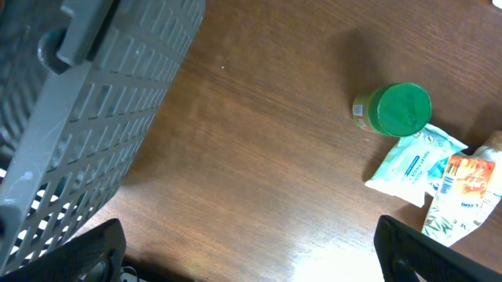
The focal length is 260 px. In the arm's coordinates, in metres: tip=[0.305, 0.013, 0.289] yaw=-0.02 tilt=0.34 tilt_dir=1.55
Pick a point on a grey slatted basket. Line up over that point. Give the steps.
Grey slatted basket: at (78, 117)
Where the gripper would land: (251, 141)
Error right in the image ≈ -0.109 m
Error up in the image ≈ 0.040 m
Image right, in the arm's axes = (cos(yaw), sin(yaw)) = (cos(-0.02), sin(-0.02)) = (1.000, -0.020)
Image up, in the arm's axes = (-sin(yaw), cos(yaw)) = (0.020, 1.000)
Move = error right · image right + error up · image up = -0.109 · (1.000, -0.020) + 0.040 · (0.020, 1.000) = (-0.108, 0.042) m
Target = tip + move = (0.305, 0.013) + (-0.108, 0.042) = (0.197, 0.055) m
Distance to move = √((-0.108)² + 0.042²) = 0.116 m
Lined up already (within 0.02 m)? 0.116 ≥ 0.02, so no
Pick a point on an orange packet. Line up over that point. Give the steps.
Orange packet: at (471, 174)
Where the gripper would land: (251, 141)
Error right in the image ≈ 0.302 m
Error up in the image ≈ -0.034 m
Image right, in the arm's axes = (cos(yaw), sin(yaw)) = (cos(-0.02), sin(-0.02)) = (1.000, -0.020)
Image up, in the arm's axes = (-sin(yaw), cos(yaw)) = (0.020, 1.000)
Move = error right · image right + error up · image up = 0.302 · (1.000, -0.020) + (-0.034) · (0.020, 1.000) = (0.301, -0.040) m
Target = tip + move = (0.305, 0.013) + (0.301, -0.040) = (0.606, -0.027) m
Distance to move = √(0.301² + (-0.040)²) = 0.304 m
Lined up already (within 0.02 m)? 0.304 ≥ 0.02, so no
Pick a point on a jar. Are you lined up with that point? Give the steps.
Jar: at (401, 110)
Where the gripper would land: (251, 141)
Error right in the image ≈ 0.180 m
Error up in the image ≈ 0.051 m
Image right, in the arm's axes = (cos(yaw), sin(yaw)) = (cos(-0.02), sin(-0.02)) = (1.000, -0.020)
Image up, in the arm's axes = (-sin(yaw), cos(yaw)) = (0.020, 1.000)
Move = error right · image right + error up · image up = 0.180 · (1.000, -0.020) + 0.051 · (0.020, 1.000) = (0.181, 0.047) m
Target = tip + move = (0.305, 0.013) + (0.181, 0.047) = (0.486, 0.060) m
Distance to move = √(0.181² + 0.047²) = 0.187 m
Lined up (within 0.02 m)? 0.187 ≥ 0.02, so no
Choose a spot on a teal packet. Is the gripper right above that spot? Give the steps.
Teal packet: at (412, 163)
Where the gripper would land: (251, 141)
Error right in the image ≈ 0.228 m
Error up in the image ≈ -0.022 m
Image right, in the arm's axes = (cos(yaw), sin(yaw)) = (cos(-0.02), sin(-0.02)) = (1.000, -0.020)
Image up, in the arm's axes = (-sin(yaw), cos(yaw)) = (0.020, 1.000)
Move = error right · image right + error up · image up = 0.228 · (1.000, -0.020) + (-0.022) · (0.020, 1.000) = (0.228, -0.027) m
Target = tip + move = (0.305, 0.013) + (0.228, -0.027) = (0.533, -0.014) m
Distance to move = √(0.228² + (-0.027)²) = 0.230 m
Lined up (within 0.02 m)? 0.230 ≥ 0.02, so no
